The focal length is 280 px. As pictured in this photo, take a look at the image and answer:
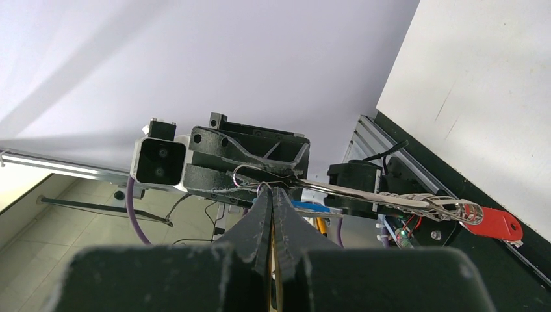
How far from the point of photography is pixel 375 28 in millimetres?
610

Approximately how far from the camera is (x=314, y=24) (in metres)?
0.600

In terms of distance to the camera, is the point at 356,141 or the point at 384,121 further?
the point at 356,141

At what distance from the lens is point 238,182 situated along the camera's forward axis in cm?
18.9

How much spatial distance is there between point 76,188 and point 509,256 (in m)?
4.180

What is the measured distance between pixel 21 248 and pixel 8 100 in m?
2.908

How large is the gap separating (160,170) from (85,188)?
3968 millimetres

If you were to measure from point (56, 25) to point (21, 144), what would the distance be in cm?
32.9

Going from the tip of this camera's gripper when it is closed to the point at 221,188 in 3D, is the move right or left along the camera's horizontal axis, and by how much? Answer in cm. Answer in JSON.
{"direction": "left", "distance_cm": 4.0}

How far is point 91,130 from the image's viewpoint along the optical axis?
692 mm

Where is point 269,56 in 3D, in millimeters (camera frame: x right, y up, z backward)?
(-15, 228, -629)

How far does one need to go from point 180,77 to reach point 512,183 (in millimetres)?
622

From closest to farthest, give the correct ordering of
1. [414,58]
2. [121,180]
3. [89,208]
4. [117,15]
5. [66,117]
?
[414,58] < [117,15] < [89,208] < [66,117] < [121,180]

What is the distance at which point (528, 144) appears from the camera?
11.48 inches

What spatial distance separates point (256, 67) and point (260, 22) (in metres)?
0.094

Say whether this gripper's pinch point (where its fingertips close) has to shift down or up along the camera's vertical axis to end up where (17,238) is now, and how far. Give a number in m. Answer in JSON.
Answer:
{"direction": "down", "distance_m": 0.769}

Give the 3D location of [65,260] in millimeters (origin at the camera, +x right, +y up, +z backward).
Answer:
(-2034, -983, -2679)

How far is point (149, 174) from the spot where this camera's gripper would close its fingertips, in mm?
156

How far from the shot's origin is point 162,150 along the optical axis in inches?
10.24

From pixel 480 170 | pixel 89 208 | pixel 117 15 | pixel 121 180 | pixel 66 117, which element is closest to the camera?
pixel 480 170

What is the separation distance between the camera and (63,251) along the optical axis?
274.4cm

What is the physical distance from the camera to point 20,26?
574 millimetres

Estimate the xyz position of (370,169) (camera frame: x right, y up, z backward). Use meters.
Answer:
(0.137, -0.016, -0.405)

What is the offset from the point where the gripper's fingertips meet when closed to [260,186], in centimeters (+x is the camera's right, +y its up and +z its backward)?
(-0.8, 0.1, -1.8)

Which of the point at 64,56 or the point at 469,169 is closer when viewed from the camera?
the point at 469,169

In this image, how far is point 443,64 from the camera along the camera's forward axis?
17.43 inches
